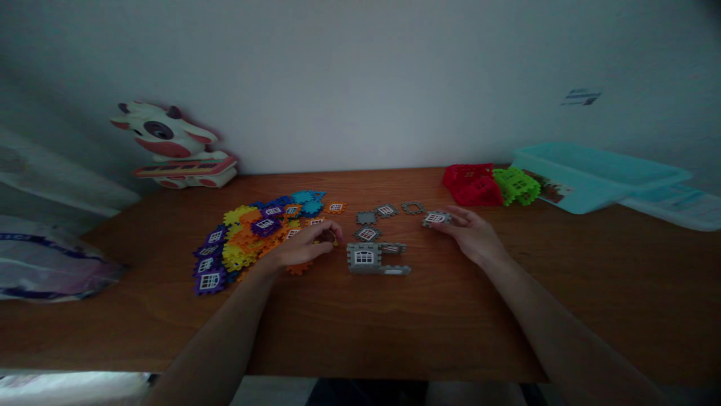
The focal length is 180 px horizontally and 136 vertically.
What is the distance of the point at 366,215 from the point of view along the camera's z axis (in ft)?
1.43

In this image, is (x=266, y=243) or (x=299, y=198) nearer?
(x=266, y=243)

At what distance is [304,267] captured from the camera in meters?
0.33

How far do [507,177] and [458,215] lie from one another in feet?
0.69

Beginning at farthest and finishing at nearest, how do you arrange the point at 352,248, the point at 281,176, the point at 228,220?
the point at 281,176 > the point at 228,220 > the point at 352,248

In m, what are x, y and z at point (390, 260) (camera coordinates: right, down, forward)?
(0.068, 0.162, 0.340)

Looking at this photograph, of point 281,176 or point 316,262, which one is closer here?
point 316,262

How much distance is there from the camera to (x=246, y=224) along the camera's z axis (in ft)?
1.33

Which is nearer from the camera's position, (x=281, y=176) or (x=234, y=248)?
(x=234, y=248)

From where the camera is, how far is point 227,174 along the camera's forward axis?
0.59m

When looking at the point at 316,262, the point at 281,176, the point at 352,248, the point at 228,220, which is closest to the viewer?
the point at 352,248

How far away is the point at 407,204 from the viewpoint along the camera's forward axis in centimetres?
46.3

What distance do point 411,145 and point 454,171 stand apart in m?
0.49

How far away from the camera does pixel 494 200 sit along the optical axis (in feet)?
1.40

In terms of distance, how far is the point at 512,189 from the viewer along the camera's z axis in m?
0.41

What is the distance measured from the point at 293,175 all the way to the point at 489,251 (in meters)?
0.62

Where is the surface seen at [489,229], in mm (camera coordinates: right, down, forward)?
(220, 69, 287)

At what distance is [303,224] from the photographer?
427 mm

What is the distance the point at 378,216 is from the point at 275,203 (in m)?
0.30

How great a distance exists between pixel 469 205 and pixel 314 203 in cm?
40.7

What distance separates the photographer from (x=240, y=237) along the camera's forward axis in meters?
0.38

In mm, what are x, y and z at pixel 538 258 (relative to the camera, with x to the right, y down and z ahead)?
(341, 150, 325)

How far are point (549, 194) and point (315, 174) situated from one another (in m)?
0.66
